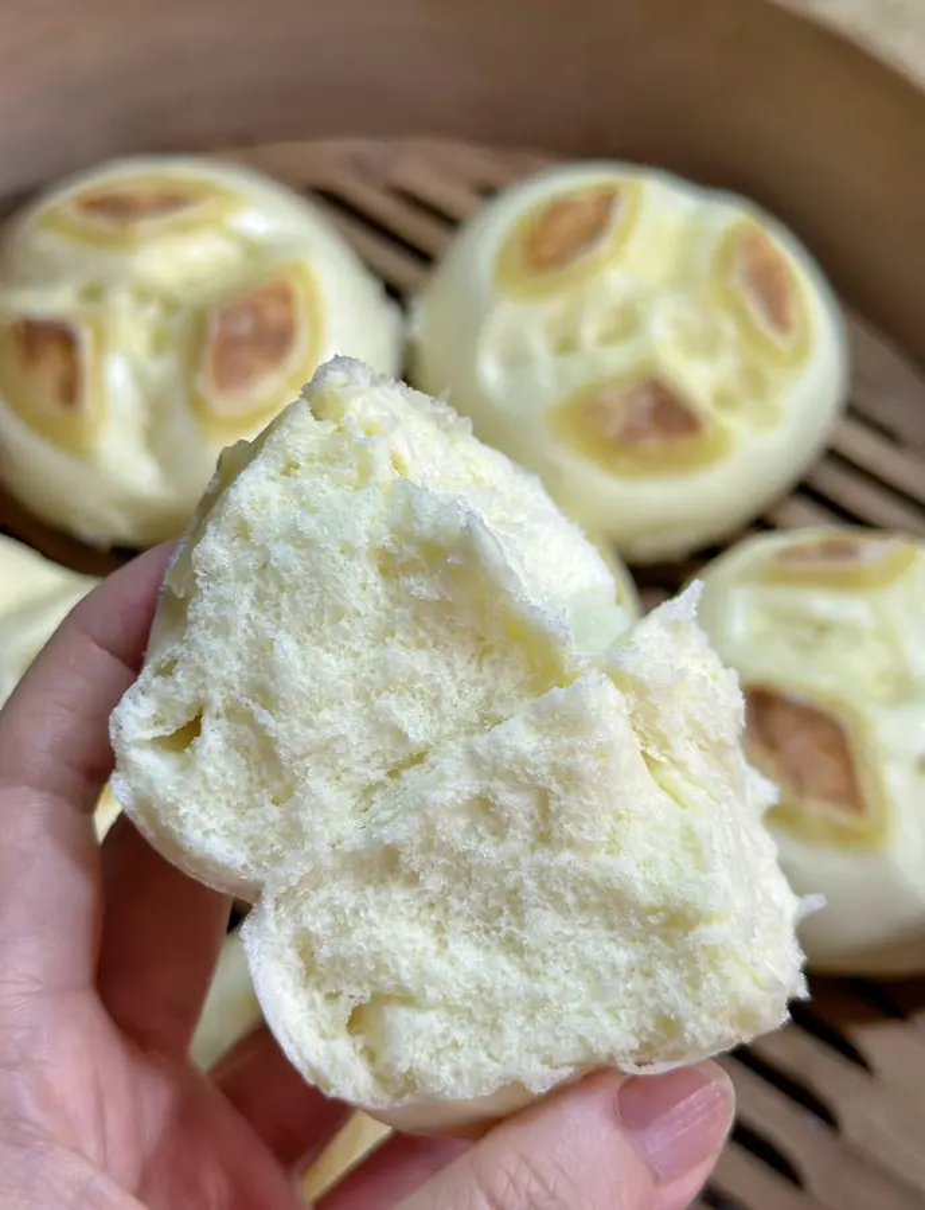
Question: Looking at the pale yellow bun dough at pixel <451, 773>, how wide is it? Reply in plain English.
Answer: Maybe 5.9 centimeters.

Question: What is the depth value of the pale yellow bun dough at pixel <451, 773>? Reply in plain English.
Answer: Approximately 19.3 centimeters.

